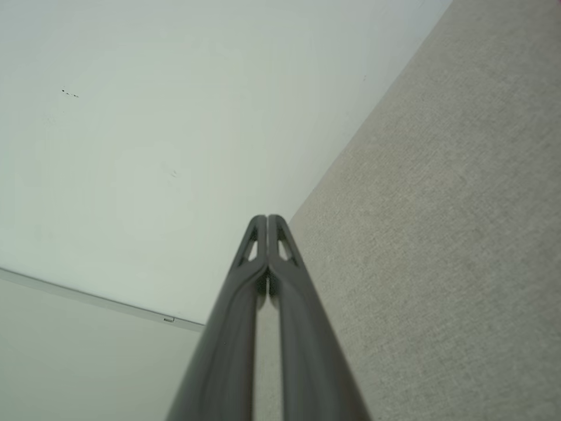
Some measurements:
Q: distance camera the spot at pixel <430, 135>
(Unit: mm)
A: 256 mm.
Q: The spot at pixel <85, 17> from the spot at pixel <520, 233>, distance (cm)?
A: That's roughly 69.4 cm.
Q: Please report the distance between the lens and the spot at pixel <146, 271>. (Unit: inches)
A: Roughly 35.7 in.
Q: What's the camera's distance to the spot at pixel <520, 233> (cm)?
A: Roughly 16.2 cm from the viewpoint.
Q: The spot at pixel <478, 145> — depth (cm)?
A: The camera is 20.7 cm from the spot at pixel <478, 145>.
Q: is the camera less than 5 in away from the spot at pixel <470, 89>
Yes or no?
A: no
